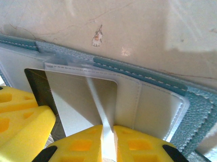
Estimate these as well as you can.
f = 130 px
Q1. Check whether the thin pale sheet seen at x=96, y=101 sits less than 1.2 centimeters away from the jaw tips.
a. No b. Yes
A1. a. No

